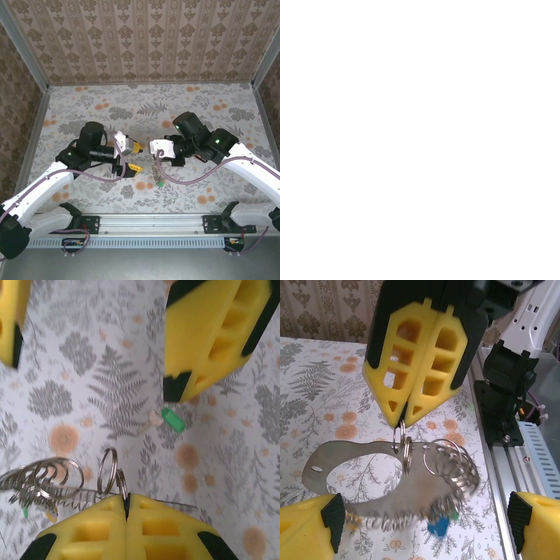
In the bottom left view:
Prompt: Estimate the camera's range to the spot at column 197, row 366.
Response: 10.0 centimetres

Prompt: Judging from the image, how far is the spot at column 155, row 475 from the loose green key at column 172, row 420?
Response: 9.3 centimetres

Prompt: Which is nearest the camera out of the loose green key at column 172, row 420 and the spot at column 137, row 527?
Response: the spot at column 137, row 527

Prompt: Quick one: the spot at column 170, row 392 or the spot at column 49, row 394, which is farther out from the camera?
Response: the spot at column 49, row 394

